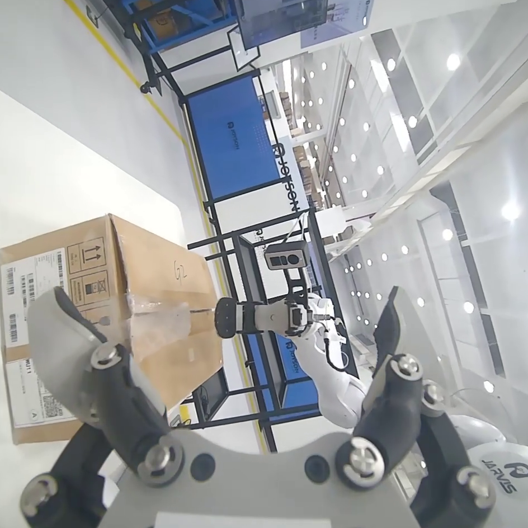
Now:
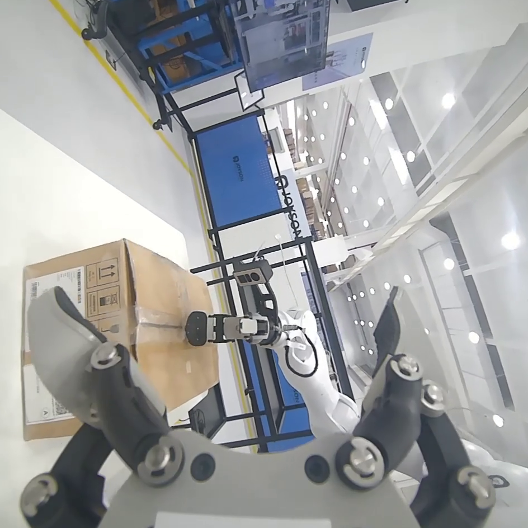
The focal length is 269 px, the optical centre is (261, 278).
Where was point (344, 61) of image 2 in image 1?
[346, 15]
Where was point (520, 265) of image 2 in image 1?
[519, 236]
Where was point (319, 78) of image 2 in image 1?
[319, 34]
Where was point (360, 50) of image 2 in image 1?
[363, 3]
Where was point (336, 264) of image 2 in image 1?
[333, 235]
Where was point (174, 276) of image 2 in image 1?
[171, 257]
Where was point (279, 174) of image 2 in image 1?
[276, 142]
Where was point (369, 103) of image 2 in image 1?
[371, 63]
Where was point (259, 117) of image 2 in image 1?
[254, 78]
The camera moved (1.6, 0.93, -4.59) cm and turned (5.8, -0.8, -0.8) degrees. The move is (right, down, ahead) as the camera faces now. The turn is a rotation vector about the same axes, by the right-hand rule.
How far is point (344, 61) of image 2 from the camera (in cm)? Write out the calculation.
Same point in image 1: (346, 15)
Lens distortion: too large to triangulate
Depth ≈ 313.0 cm
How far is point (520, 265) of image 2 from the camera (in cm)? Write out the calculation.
Same point in image 1: (519, 236)
Lens distortion: too large to triangulate
Depth ≈ 381.3 cm
